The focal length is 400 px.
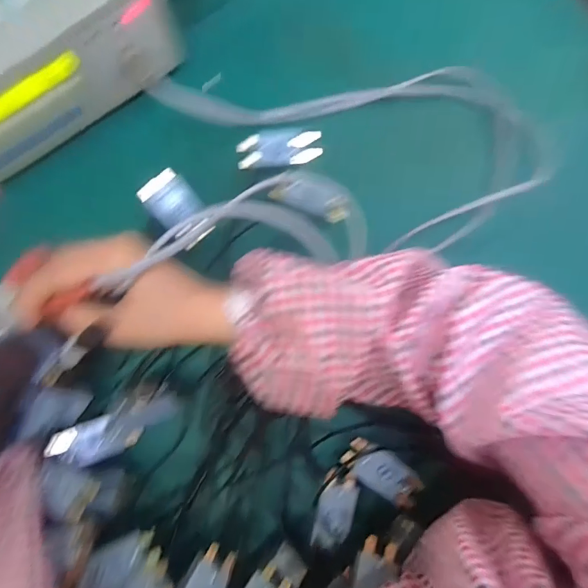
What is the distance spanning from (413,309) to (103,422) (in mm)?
260

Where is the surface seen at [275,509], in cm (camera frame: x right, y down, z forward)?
(-1.6, 18.4, 34.3)

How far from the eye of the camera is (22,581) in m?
0.246

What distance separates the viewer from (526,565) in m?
0.190

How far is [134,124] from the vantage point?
42.5 cm

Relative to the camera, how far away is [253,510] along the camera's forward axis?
1.127 ft

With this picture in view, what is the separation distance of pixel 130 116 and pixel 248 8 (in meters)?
0.176

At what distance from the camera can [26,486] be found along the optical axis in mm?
281

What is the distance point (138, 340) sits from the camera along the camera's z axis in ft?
0.853

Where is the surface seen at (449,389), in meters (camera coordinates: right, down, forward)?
(0.103, 0.064, 0.265)

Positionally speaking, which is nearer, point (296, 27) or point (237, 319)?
point (237, 319)

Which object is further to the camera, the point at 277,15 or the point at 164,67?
the point at 277,15

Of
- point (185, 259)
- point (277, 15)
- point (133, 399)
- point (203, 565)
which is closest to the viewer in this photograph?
point (203, 565)

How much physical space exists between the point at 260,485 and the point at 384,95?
0.398m

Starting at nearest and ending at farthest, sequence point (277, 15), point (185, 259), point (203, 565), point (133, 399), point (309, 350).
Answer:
point (309, 350) < point (203, 565) < point (133, 399) < point (185, 259) < point (277, 15)

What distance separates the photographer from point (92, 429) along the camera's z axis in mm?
326

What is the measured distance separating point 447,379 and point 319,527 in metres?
0.154

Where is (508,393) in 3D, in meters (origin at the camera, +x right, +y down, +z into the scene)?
(0.123, 0.057, 0.231)

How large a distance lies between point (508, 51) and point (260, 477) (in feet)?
1.742

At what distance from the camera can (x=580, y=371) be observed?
0.233 m

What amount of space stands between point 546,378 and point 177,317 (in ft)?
0.759

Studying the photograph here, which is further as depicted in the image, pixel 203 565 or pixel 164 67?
pixel 164 67

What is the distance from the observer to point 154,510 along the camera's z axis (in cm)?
34.2
